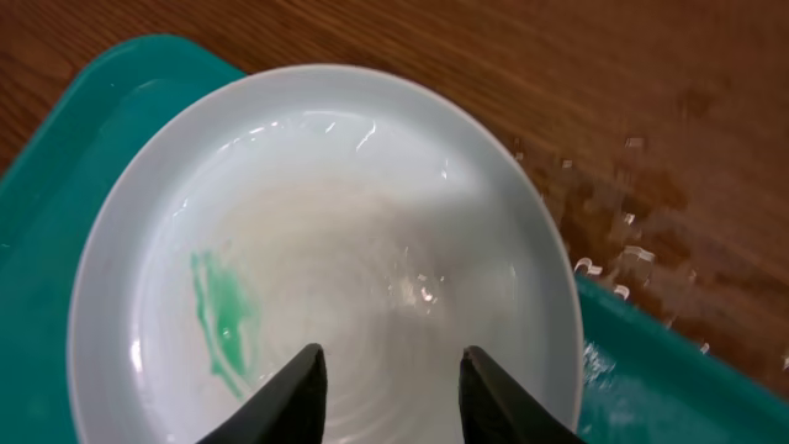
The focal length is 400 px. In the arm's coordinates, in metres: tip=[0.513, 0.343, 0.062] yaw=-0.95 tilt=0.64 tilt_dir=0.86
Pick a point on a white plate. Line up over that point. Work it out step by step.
White plate: pixel (322, 204)
Spot straight below the gripper: (417, 342)
Offset right in the picture ≈ -0.037 m
Offset up in the picture ≈ 0.053 m
Picture right, in the arm's axes = (cos(yaw), sin(yaw)) = (cos(-0.95), sin(-0.95)) = (0.582, -0.813)
Picture up, in the arm's axes = (-sin(yaw), cos(yaw)) = (0.813, 0.582)
Move = offset right × picture right + offset up × picture up = -0.037 × (0.582, -0.813) + 0.053 × (0.813, 0.582) = (0.022, 0.061) m
Goal = tip + move = (0.513, 0.343) + (0.022, 0.061) = (0.535, 0.404) m
Length of the move = √(0.022² + 0.061²) = 0.065 m
Lined up to begin with (within 0.02 m)? 0.065 ≥ 0.02, so no
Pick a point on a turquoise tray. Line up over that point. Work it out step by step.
Turquoise tray: pixel (663, 395)
Spot straight below the gripper: (417, 342)
Offset right in the picture ≈ 0.086 m
Offset up in the picture ≈ -0.016 m
Picture right, in the arm's axes = (cos(yaw), sin(yaw)) = (cos(-0.95), sin(-0.95)) = (0.582, -0.813)
Picture up, in the arm's axes = (-sin(yaw), cos(yaw)) = (0.813, 0.582)
Move = offset right × picture right + offset up × picture up = 0.086 × (0.582, -0.813) + (-0.016) × (0.813, 0.582) = (0.037, -0.079) m
Goal = tip + move = (0.513, 0.343) + (0.037, -0.079) = (0.550, 0.264) m
Length of the move = √(0.037² + (-0.079)²) = 0.087 m
Lined up to begin with (within 0.02 m)? 0.087 ≥ 0.02, so no
